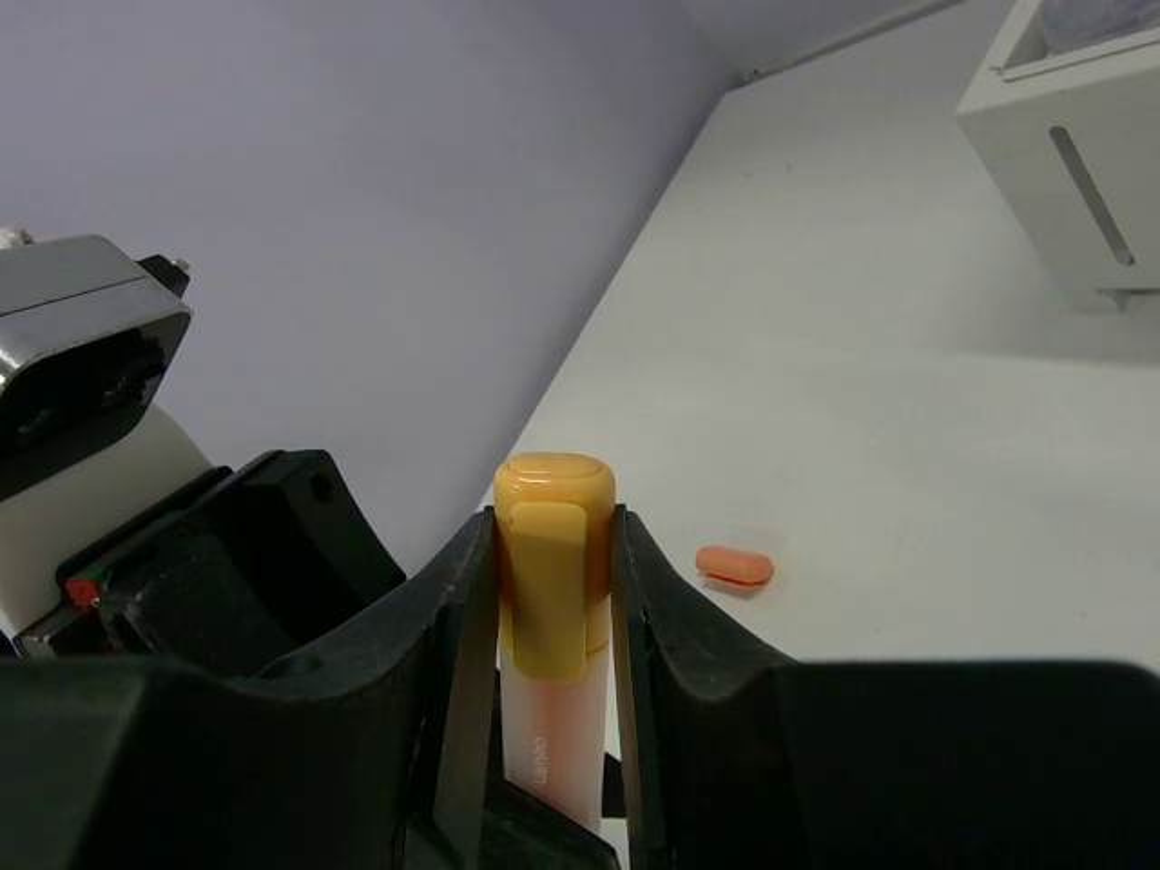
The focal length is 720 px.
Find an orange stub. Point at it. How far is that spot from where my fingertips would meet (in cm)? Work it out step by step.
Where the fingertips would meet: pixel (558, 533), depth ≈ 14.9 cm
Orange stub: pixel (722, 562), depth ≈ 38.7 cm
Forward = object depth − fingertip depth = 38.7 − 14.9 = 23.8 cm
Right of the fingertips ≈ 8.0 cm
Down from the fingertips ≈ 4.7 cm
Total distance = √(forward² + right² + down²) = √(23.8² + 8.0² + 4.7²) = 25.5 cm
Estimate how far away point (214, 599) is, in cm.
14.4
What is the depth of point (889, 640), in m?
0.310
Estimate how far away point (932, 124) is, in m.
0.446
